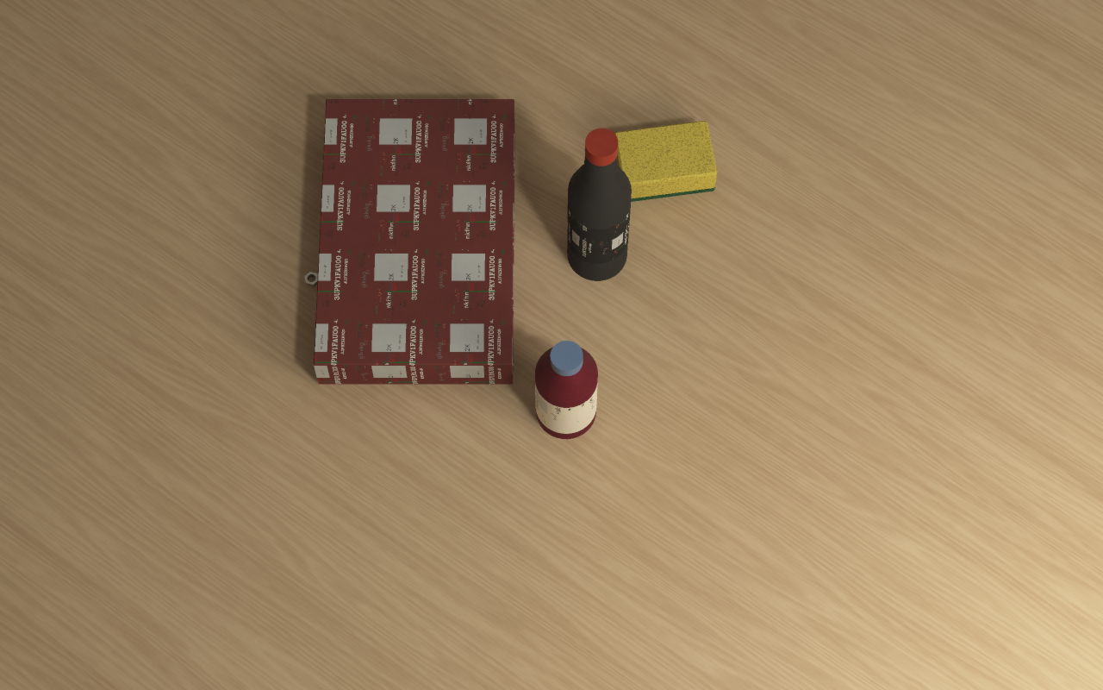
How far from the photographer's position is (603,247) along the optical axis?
2.155 meters

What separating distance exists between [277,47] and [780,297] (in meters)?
0.588

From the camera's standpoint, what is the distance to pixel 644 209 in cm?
225.6

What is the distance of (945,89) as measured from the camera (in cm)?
231.1

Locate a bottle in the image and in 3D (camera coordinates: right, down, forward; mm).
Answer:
(599, 210), at (45, -125, 2091)

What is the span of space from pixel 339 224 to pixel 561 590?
420mm

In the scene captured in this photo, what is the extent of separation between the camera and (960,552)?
211.2 centimetres

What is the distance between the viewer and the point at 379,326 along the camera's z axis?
84.65 inches

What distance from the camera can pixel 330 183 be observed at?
7.256ft

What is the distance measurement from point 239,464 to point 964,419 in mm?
700

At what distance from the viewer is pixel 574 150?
2.283 m

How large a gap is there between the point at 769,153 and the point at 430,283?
383mm

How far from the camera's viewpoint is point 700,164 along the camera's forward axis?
2.233m

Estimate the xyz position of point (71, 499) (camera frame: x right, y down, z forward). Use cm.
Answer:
(-45.7, 14.7, 213.4)

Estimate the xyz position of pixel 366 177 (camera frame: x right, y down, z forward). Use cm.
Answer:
(-18.3, -16.6, 221.4)

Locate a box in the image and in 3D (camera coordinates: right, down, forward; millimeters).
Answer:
(416,242), at (-132, -100, 2185)

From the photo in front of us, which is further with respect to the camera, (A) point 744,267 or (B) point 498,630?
(A) point 744,267

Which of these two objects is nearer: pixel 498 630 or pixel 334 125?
pixel 498 630
